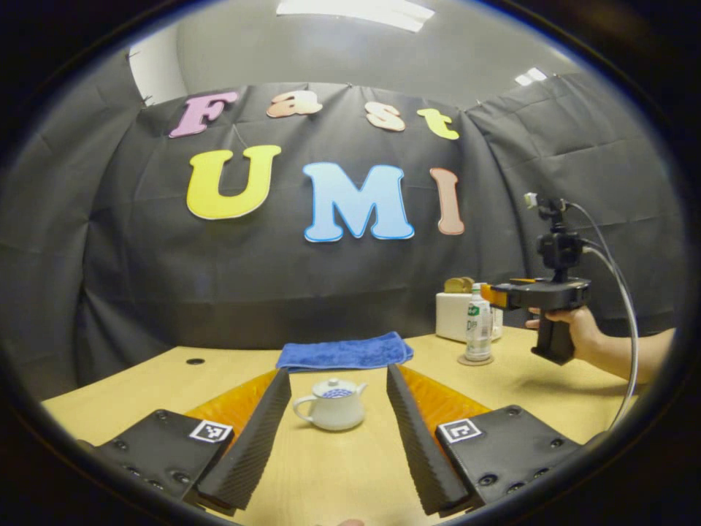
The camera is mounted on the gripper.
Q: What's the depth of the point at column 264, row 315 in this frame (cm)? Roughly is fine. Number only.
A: 68
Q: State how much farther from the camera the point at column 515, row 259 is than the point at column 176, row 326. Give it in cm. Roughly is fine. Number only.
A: 21
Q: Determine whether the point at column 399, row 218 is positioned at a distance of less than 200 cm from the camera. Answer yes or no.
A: yes
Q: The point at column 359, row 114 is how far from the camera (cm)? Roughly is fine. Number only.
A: 90
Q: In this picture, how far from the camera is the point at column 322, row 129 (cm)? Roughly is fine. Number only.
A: 84
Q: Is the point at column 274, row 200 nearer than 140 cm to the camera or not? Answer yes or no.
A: yes
